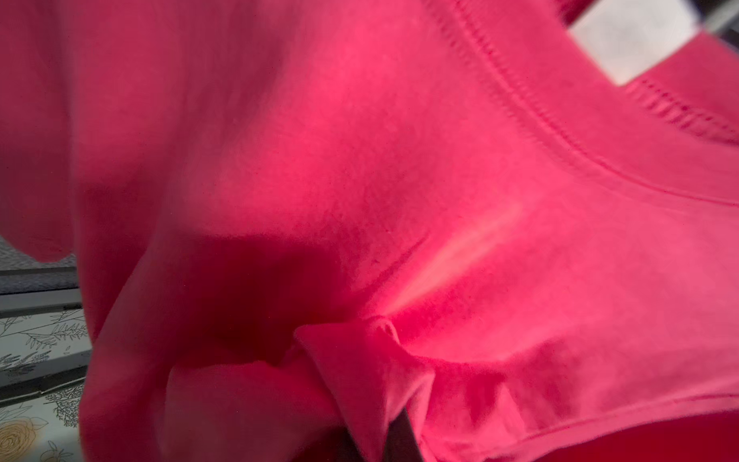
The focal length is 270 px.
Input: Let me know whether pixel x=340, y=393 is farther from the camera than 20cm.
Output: No.
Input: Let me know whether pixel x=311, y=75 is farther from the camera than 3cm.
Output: Yes.
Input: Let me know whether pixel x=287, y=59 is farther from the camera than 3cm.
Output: Yes.
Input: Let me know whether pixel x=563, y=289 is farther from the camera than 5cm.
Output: Yes.
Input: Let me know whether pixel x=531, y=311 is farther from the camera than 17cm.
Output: No.
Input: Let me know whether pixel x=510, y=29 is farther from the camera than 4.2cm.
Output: Yes.
